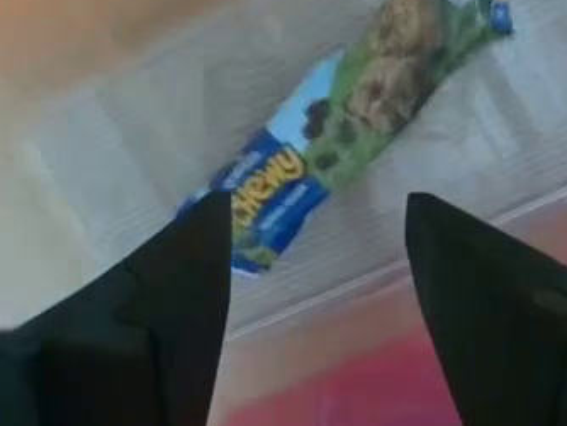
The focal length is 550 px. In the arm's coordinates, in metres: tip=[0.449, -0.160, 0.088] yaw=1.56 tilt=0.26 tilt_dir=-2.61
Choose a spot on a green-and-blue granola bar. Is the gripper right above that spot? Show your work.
Green-and-blue granola bar: at (369, 99)
Spot straight below the gripper: (316, 169)
Gap right in the image ≈ 0.014 m
Gap up in the image ≈ 0.020 m
Image right, in the arm's axes = (cos(yaw), sin(yaw)) = (cos(1.56), sin(1.56)) = (0.011, 1.000)
Image up, in the arm's axes = (-sin(yaw), cos(yaw)) = (-1.000, 0.011)
Move = gap right × image right + gap up × image up = 0.014 × (0.011, 1.000) + 0.020 × (-1.000, 0.011) = (-0.020, 0.014) m
New position = tip + move = (0.449, -0.160) + (-0.020, 0.014) = (0.429, -0.146) m
Length of the move = √((-0.020)² + 0.014²) = 0.024 m
Lined up (within 0.02 m)? 0.024 ≥ 0.02, so no
